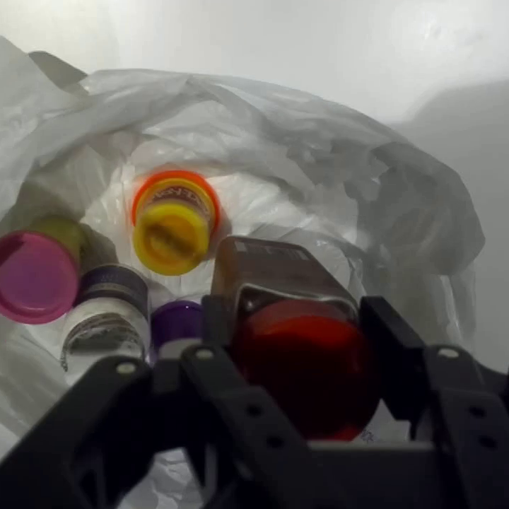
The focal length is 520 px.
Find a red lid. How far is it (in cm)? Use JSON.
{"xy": [303, 355], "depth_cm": 14.4}
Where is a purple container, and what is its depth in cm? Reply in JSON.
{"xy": [178, 315], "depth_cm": 31.4}
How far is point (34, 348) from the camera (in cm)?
31.6
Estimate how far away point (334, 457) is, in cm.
9.3
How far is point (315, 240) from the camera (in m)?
0.310
